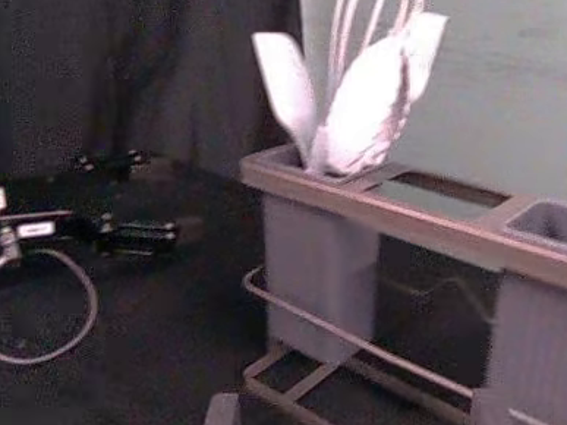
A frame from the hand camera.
Which is nearer to the camera, would you say: the spot at 536,57 or the spot at 252,110?
The spot at 536,57.
Measure the straight-line distance from the spot at 252,110 to the spot at 295,183.
About 69.1 centimeters.
From the camera's point of view, which is nearer: the spot at 295,183 or the spot at 176,9?
The spot at 295,183.
I'd like the distance from the camera to the spot at 358,117.
About 28.2 centimeters.
Say how far the spot at 535,160 is from the spot at 473,107.
About 11.6 centimeters.
Under 160 centimeters from the camera, the spot at 473,107? Write 1 for yes and 0 for no.
1
